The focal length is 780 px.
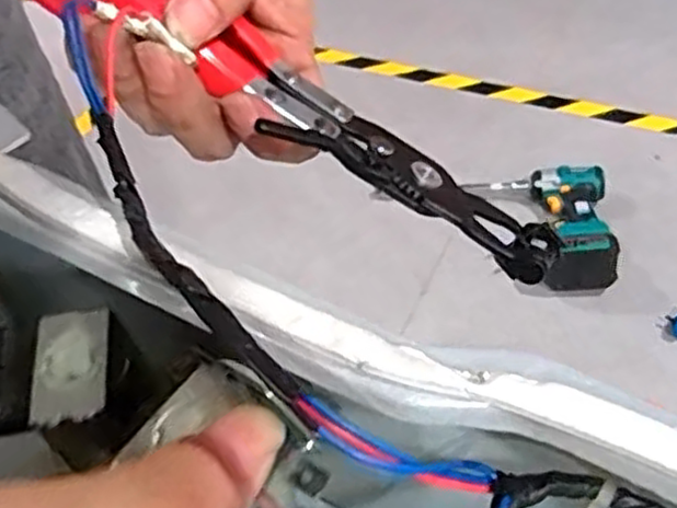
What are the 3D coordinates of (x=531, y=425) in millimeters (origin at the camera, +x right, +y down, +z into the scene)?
(36, 32, 142)

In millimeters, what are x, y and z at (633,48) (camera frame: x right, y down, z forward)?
(666, -463, 1673)

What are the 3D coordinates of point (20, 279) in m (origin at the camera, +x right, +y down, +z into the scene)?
(-0.104, 0.008, 0.280)

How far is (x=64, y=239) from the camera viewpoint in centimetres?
18.9

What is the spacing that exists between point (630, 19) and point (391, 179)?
1703mm

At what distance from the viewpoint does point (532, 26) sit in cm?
181.0

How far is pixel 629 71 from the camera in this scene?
1.626m

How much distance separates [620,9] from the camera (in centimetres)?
176.5

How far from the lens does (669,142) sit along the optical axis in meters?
1.385

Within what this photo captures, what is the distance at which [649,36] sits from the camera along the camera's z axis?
5.582 feet

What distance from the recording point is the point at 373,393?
0.149 meters

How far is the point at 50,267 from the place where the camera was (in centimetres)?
26.8

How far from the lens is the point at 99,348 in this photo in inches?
7.17
